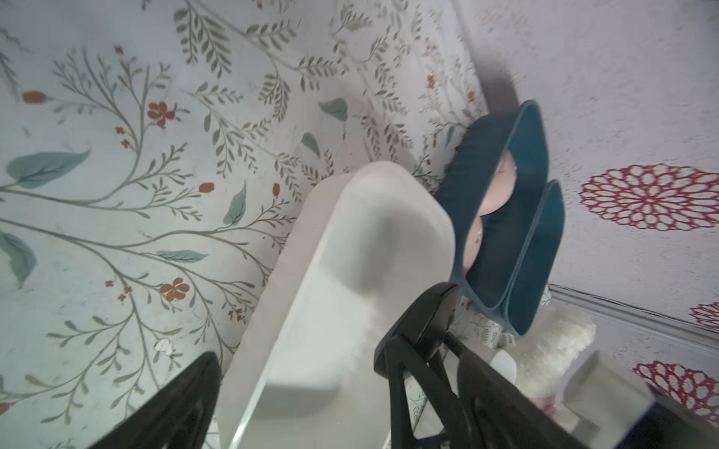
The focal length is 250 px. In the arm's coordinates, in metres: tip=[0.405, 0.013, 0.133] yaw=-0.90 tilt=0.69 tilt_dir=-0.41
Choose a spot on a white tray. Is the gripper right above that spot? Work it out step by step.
White tray: at (370, 242)
Spot straight below the gripper: (248, 269)
Offset right in the picture ≈ 0.126 m
Offset up in the picture ≈ 0.002 m
Picture right, in the arm's axes = (cos(yaw), sin(yaw)) = (cos(-0.90), sin(-0.90)) = (0.622, -0.783)
Picture up, in the arm's axes = (-sin(yaw), cos(yaw)) = (0.783, 0.622)
Move = offset right · picture right + offset up · picture up = 0.126 · (0.622, -0.783) + 0.002 · (0.783, 0.622) = (0.080, -0.097) m
Goal = tip + move = (0.405, 0.013) + (0.080, -0.097) = (0.485, -0.084) m
Distance to move = √(0.080² + (-0.097)²) = 0.126 m
Lined up (within 0.02 m)? 0.126 ≥ 0.02, so no
